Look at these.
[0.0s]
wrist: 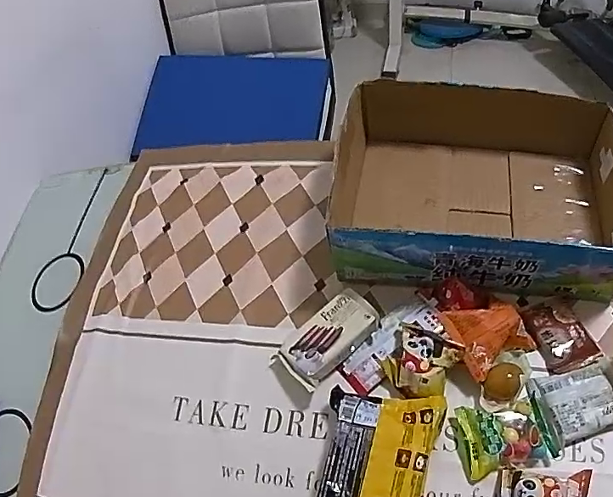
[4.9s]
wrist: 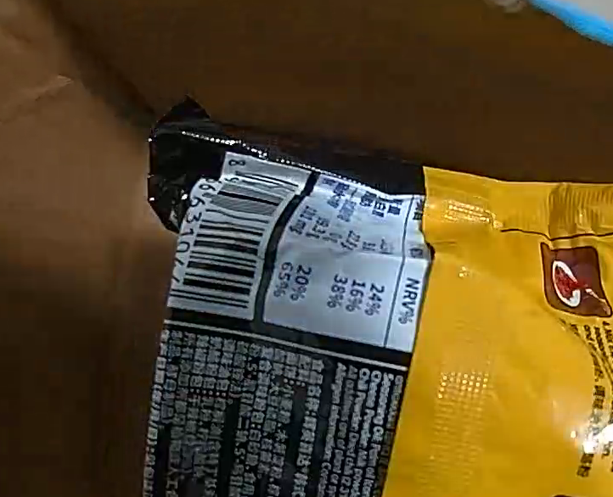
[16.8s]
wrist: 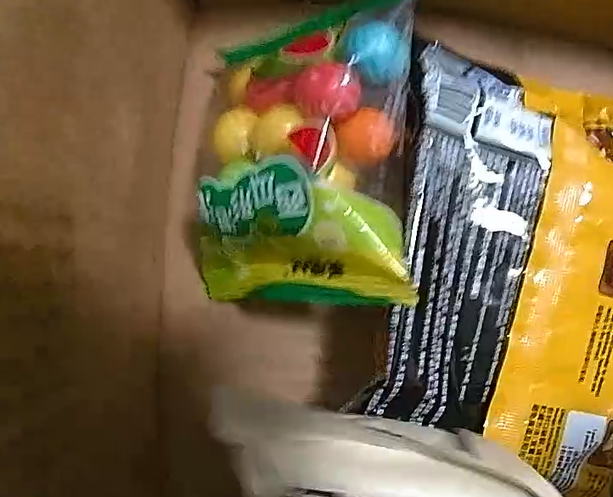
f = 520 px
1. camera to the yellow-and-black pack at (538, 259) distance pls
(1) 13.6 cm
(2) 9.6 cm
1
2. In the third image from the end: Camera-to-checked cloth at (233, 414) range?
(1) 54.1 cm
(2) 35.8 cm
1
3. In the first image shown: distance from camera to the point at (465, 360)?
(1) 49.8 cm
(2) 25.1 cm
1
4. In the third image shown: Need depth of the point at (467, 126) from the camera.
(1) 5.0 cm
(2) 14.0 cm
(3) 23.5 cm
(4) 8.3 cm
2
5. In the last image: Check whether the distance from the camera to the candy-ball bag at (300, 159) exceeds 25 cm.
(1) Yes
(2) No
2
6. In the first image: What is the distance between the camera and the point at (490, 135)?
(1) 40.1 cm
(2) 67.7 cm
2
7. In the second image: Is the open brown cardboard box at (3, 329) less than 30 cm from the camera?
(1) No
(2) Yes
2
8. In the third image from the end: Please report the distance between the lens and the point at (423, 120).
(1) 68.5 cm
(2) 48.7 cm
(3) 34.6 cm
1
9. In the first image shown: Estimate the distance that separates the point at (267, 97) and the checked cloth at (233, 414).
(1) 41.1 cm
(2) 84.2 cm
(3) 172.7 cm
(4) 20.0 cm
2
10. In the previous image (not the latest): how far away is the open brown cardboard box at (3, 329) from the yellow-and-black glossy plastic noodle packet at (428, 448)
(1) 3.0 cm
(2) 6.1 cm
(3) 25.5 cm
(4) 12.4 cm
4
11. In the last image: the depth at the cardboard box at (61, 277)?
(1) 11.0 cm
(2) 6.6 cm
1
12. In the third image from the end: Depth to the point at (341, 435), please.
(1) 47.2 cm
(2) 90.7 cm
1
